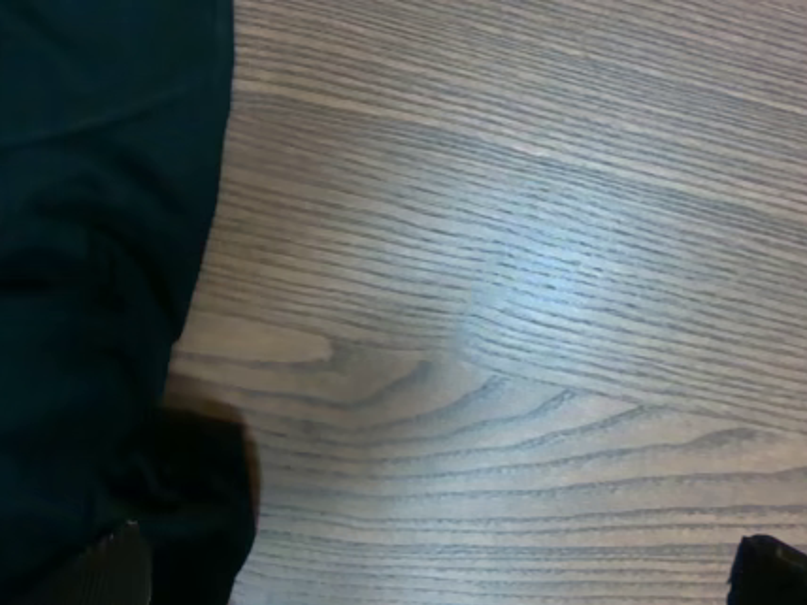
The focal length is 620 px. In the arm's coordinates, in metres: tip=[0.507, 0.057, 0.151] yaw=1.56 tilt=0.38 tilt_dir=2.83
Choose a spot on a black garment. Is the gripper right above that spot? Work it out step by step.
Black garment: pixel (32, 110)
Going straight down, the gripper lands at: (396, 387)
Gap right in the image ≈ -0.126 m
Gap up in the image ≈ 0.101 m
Image right, in the arm's axes = (cos(yaw), sin(yaw)) = (cos(1.56), sin(1.56)) = (0.011, 1.000)
Image up, in the arm's axes = (-sin(yaw), cos(yaw)) = (-1.000, 0.011)
Move = gap right × image right + gap up × image up = -0.126 × (0.011, 1.000) + 0.101 × (-1.000, 0.011) = (-0.102, -0.125) m
Goal = tip + move = (0.507, 0.057) + (-0.102, -0.125) = (0.405, -0.068) m
Distance to move = √((-0.102)² + (-0.125)²) = 0.161 m
Lined up (within 0.02 m)? 0.161 ≥ 0.02, so no
